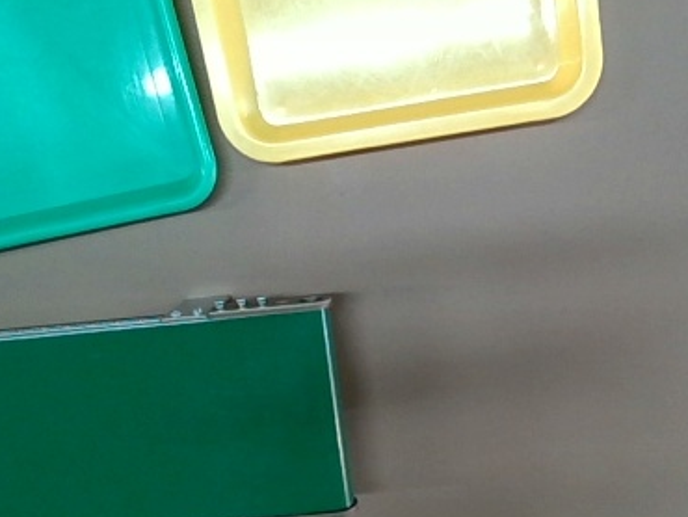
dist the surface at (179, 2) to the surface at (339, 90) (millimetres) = 123
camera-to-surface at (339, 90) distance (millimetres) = 528
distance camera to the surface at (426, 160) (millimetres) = 530
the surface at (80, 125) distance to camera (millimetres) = 553
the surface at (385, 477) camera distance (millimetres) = 577
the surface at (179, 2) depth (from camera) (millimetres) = 528
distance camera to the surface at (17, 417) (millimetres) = 520
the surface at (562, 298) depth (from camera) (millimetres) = 536
